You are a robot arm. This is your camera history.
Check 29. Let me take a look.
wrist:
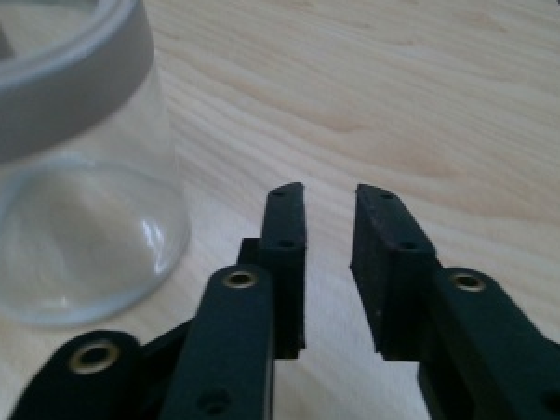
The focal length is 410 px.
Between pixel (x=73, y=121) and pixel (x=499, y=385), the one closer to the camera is pixel (x=499, y=385).
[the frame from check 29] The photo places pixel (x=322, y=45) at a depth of 25.5 cm.
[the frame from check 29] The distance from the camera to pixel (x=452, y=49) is 25.9 cm.
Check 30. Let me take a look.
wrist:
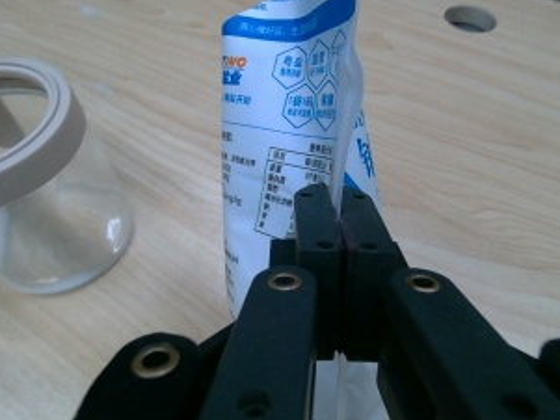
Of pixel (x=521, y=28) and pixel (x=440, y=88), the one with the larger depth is pixel (x=521, y=28).
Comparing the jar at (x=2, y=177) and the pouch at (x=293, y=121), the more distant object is the jar.
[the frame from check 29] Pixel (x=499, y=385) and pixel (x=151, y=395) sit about 4.9 cm from each other.
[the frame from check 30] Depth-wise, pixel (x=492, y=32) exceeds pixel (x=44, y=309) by 14.9 cm.
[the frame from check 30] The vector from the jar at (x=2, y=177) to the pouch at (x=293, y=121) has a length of 10.9 cm.
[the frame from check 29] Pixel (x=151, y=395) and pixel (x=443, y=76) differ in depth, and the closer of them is pixel (x=151, y=395).
